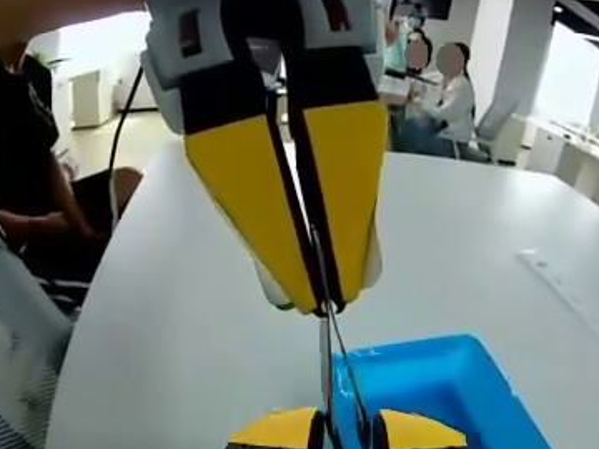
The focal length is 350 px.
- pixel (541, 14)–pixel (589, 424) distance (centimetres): 465.4
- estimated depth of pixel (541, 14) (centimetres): 292.5
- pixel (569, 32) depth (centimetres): 325.2
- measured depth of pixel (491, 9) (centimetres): 320.5
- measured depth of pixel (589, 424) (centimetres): 19.8
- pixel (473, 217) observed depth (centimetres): 56.5
